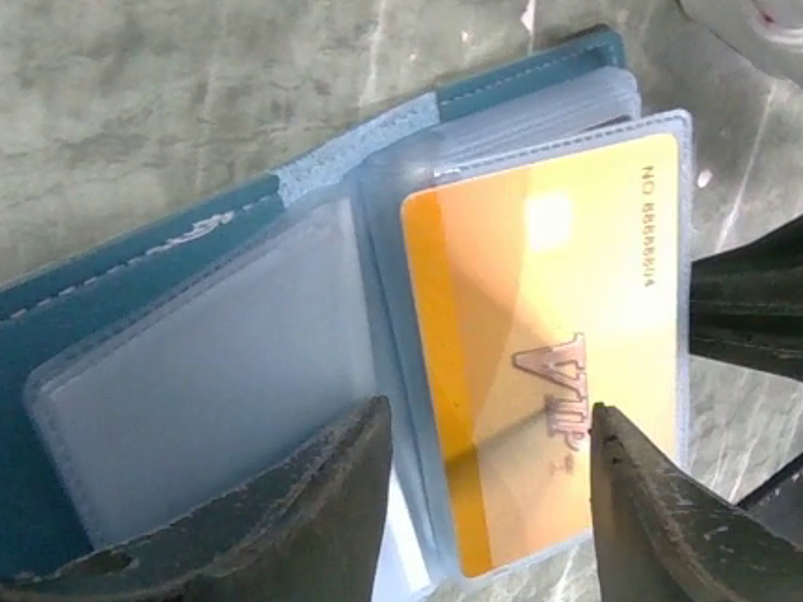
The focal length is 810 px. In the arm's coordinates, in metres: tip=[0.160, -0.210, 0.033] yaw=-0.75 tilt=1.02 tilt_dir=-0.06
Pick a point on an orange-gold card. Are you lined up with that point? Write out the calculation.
Orange-gold card: at (543, 243)
Spot straight below the gripper: (488, 418)
Error right in the picture ≈ 0.006 m
Error up in the picture ≈ 0.033 m
Picture right, in the arm's axes = (cos(yaw), sin(yaw)) = (cos(-0.75), sin(-0.75)) = (0.732, -0.682)
Picture up, in the arm's axes = (-sin(yaw), cos(yaw)) = (0.682, 0.732)
Move = error right × picture right + error up × picture up = 0.006 × (0.732, -0.682) + 0.033 × (0.682, 0.732) = (0.027, 0.020) m
Goal = tip + move = (0.160, -0.210) + (0.027, 0.020) = (0.187, -0.190) m
Distance to move = √(0.027² + 0.020²) = 0.034 m
Lined up (within 0.02 m)? 0.034 ≥ 0.02, so no
